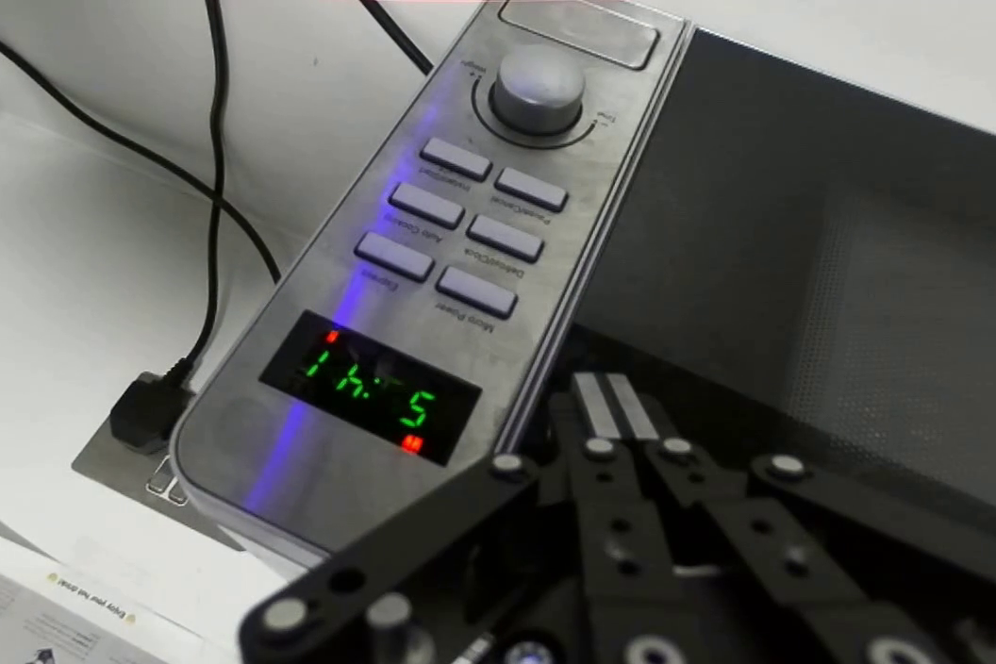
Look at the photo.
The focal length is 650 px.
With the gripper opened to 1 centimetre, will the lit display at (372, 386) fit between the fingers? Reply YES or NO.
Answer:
NO
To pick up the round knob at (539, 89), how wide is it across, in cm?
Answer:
3.0 centimetres
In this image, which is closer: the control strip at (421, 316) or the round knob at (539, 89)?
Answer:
the control strip
